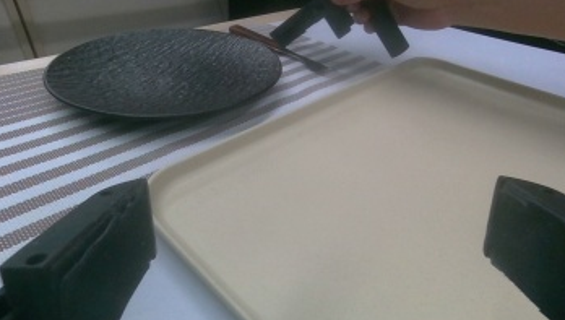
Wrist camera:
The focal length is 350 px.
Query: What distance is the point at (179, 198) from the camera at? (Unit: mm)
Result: approximately 217mm
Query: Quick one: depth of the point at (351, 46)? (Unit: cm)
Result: approximately 47.7cm
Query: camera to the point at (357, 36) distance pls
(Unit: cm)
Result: approximately 51.4cm
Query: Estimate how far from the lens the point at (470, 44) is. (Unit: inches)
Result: approximately 20.5in
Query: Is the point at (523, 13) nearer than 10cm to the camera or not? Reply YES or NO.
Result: NO
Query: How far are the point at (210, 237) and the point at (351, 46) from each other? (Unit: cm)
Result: approximately 36.9cm
